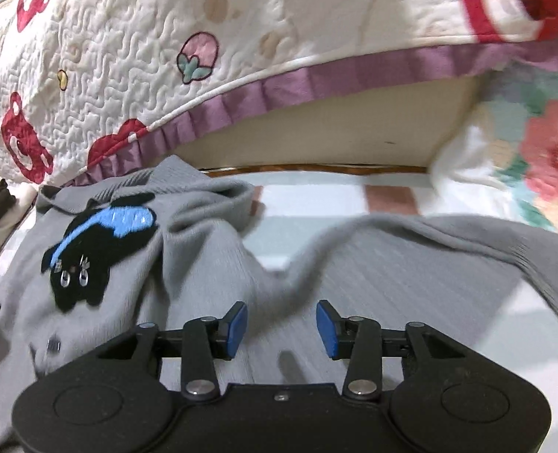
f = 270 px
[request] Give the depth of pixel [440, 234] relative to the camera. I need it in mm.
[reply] 225 millimetres
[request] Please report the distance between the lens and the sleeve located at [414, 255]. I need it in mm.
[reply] 232 millimetres
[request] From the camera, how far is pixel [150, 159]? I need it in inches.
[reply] 15.8 inches
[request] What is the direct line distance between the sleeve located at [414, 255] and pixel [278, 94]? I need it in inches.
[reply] 9.5 inches
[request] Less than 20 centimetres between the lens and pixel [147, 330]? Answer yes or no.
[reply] Yes
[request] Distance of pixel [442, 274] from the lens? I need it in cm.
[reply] 21.0 centimetres
